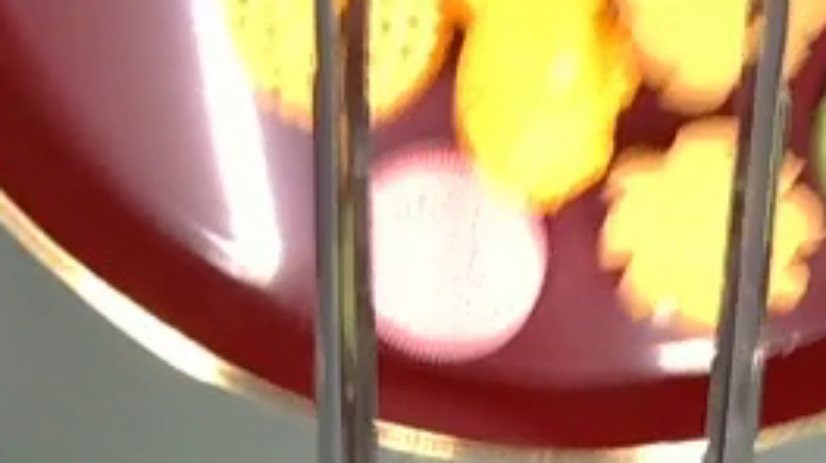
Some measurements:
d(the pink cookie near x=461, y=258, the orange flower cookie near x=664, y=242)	45 millimetres
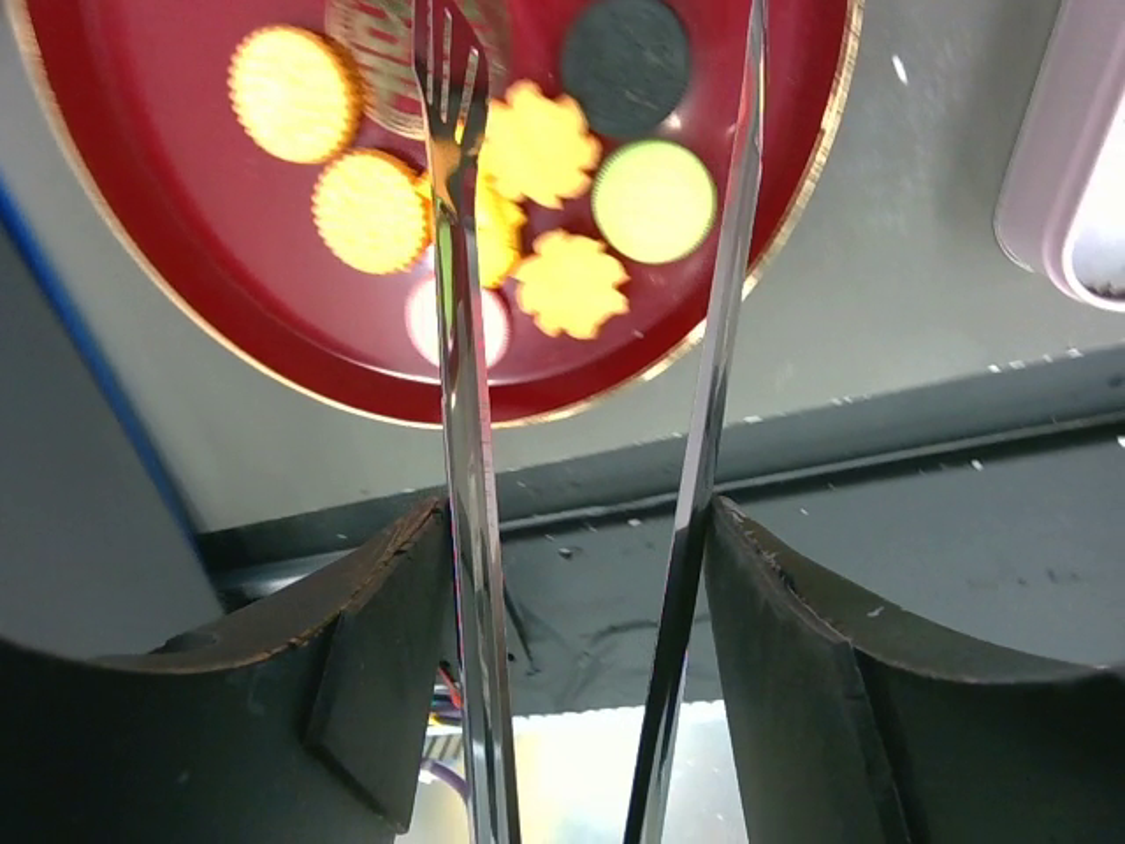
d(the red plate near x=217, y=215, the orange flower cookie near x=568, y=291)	163 millimetres
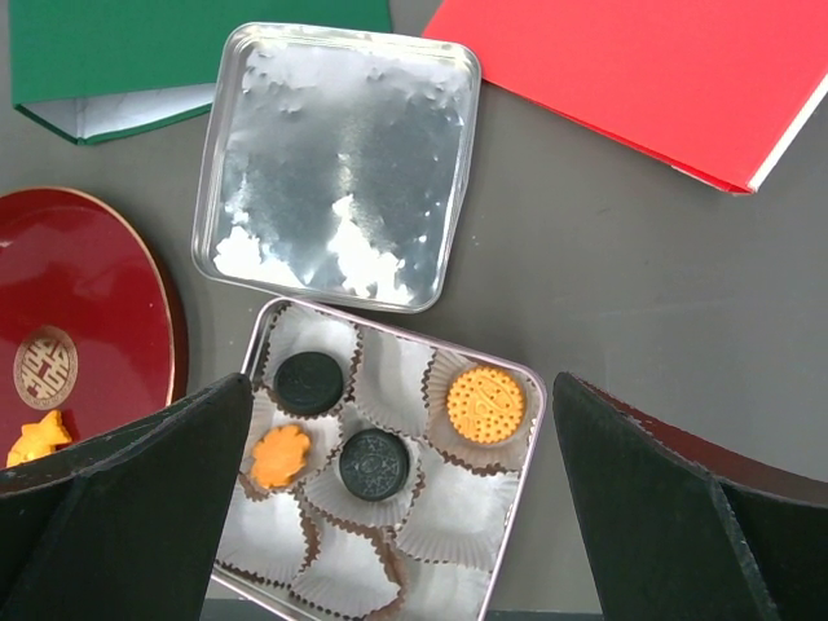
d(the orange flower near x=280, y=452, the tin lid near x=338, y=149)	211 millimetres
